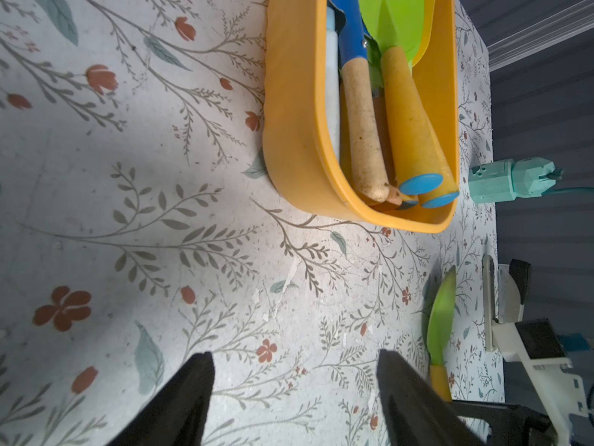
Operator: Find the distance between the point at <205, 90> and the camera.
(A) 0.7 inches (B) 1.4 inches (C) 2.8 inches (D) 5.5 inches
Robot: (D)
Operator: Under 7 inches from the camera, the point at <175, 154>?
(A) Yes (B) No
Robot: (A)
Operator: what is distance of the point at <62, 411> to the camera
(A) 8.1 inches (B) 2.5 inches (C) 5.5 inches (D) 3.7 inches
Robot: (D)
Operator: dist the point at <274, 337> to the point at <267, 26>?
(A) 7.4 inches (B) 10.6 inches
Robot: (A)
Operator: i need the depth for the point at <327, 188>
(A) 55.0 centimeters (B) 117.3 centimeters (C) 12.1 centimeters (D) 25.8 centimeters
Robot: (C)
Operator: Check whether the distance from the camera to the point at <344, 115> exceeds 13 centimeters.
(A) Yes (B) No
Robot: (A)
